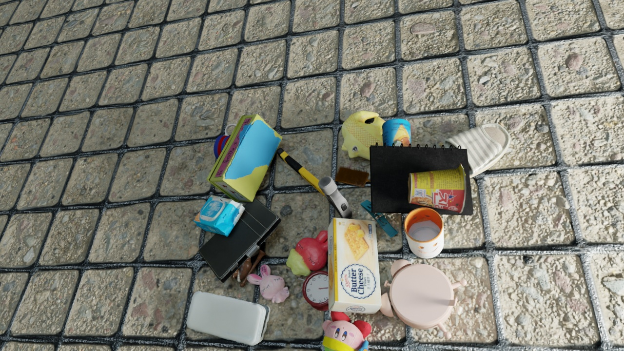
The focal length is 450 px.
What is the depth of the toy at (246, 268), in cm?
111.7
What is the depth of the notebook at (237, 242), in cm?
114.5
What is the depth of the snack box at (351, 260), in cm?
100.6
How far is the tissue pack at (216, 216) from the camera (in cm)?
118.2
